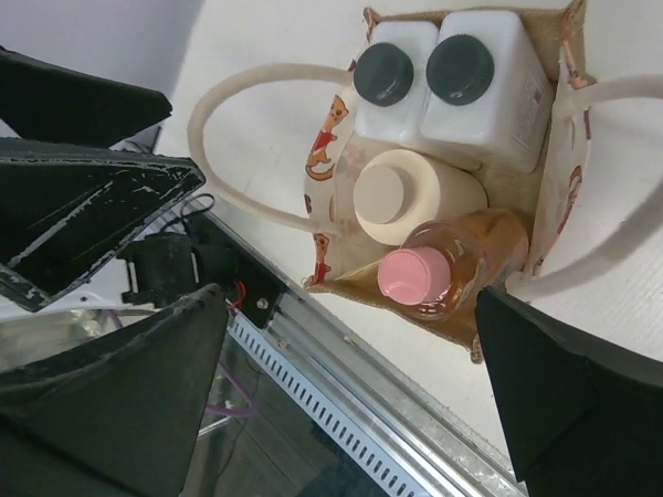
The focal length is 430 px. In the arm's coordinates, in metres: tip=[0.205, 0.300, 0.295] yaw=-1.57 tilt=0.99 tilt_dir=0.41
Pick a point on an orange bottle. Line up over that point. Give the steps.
Orange bottle: at (414, 273)
Going straight down, the gripper lands at: (435, 277)
Offset right in the image ~ -0.010 m
Offset up in the image ~ 0.002 m
Image right, in the arm's axes = (cos(yaw), sin(yaw)) = (cos(-1.57), sin(-1.57)) = (0.001, -1.000)
Image up, in the arm's axes = (-sin(yaw), cos(yaw)) = (1.000, 0.001)
Move = offset right * image right + offset up * image up = -0.010 * (0.001, -1.000) + 0.002 * (1.000, 0.001) = (0.002, 0.010) m
Goal = tip + move = (0.205, 0.300) + (0.002, 0.010) = (0.207, 0.310) m
Length of the move = sqrt(0.002**2 + 0.010**2) = 0.010 m
Already lined up (within 0.02 m)? 0.010 < 0.02, so yes
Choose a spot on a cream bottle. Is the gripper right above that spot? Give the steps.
Cream bottle: at (388, 194)
Going straight down, the gripper lands at: (435, 277)
Offset right in the image ~ -0.050 m
Offset up in the image ~ 0.048 m
Image right, in the arm's axes = (cos(yaw), sin(yaw)) = (cos(-1.57), sin(-1.57)) = (0.001, -1.000)
Image up, in the arm's axes = (-sin(yaw), cos(yaw)) = (1.000, 0.001)
Move = offset right * image right + offset up * image up = -0.050 * (0.001, -1.000) + 0.048 * (1.000, 0.001) = (0.048, 0.050) m
Goal = tip + move = (0.205, 0.300) + (0.048, 0.050) = (0.253, 0.350) m
Length of the move = sqrt(0.048**2 + 0.050**2) = 0.069 m
Lined up (within 0.02 m)? 0.069 >= 0.02, so no
